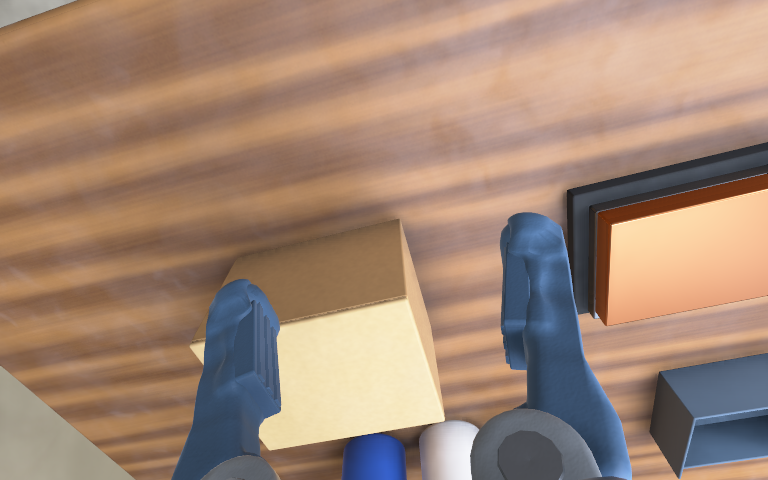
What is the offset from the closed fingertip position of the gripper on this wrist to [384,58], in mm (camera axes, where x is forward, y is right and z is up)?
(138, 1, 133)

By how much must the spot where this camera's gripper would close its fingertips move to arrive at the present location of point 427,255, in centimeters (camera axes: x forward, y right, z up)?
(22.3, 3.9, -0.3)

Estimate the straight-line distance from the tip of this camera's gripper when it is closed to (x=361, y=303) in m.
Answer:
0.13

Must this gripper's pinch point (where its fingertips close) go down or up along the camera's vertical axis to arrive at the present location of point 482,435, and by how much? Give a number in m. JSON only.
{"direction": "down", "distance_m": 0.021}

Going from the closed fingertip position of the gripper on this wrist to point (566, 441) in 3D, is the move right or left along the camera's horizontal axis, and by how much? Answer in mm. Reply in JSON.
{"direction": "right", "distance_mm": 28}

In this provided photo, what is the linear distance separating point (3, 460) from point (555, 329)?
195.8 centimetres

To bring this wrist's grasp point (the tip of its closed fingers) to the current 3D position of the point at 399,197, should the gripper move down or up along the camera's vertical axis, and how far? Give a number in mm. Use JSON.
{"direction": "up", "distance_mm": 45}

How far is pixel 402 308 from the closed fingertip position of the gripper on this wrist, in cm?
12.3

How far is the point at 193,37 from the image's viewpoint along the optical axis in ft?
0.83

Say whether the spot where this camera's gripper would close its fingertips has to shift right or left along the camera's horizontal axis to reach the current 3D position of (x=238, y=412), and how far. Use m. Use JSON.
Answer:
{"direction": "left", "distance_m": 0.031}

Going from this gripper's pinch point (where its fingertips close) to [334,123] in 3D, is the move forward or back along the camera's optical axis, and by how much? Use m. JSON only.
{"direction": "forward", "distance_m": 0.161}

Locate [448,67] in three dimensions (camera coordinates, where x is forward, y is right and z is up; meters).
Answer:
(0.264, 0.044, 0.117)

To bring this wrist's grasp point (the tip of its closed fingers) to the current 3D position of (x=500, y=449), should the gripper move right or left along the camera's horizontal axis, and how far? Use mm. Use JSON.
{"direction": "right", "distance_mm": 18}

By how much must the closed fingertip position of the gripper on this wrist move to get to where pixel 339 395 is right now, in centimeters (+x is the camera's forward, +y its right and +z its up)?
(16.3, -3.2, -10.4)

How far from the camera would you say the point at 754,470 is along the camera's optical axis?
545 millimetres

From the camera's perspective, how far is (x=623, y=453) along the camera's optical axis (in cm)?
5.8

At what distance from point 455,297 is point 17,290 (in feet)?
1.35

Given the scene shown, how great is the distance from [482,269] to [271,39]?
24.9 centimetres

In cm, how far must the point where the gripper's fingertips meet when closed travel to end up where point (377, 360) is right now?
16.0

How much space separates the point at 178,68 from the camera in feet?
0.86
